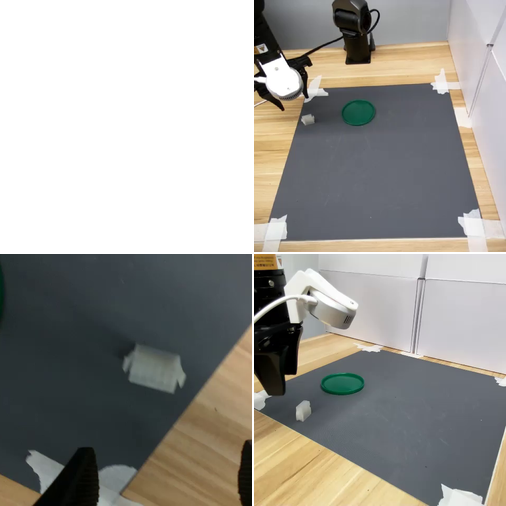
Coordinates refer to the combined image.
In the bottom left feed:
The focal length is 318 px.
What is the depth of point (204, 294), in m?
0.164
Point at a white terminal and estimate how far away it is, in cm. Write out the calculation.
Location: (154, 368)
Opposite edges: (123, 360), (186, 377)
Apparent span = √((186 - 123)² + (377 - 360)²) = 65 px
True span ≈ 3.4 cm
Depth = focal length × true span / apparent span = 318 × 3.4 / 65 = 16.6 cm
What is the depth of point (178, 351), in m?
0.177
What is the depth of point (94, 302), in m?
0.167
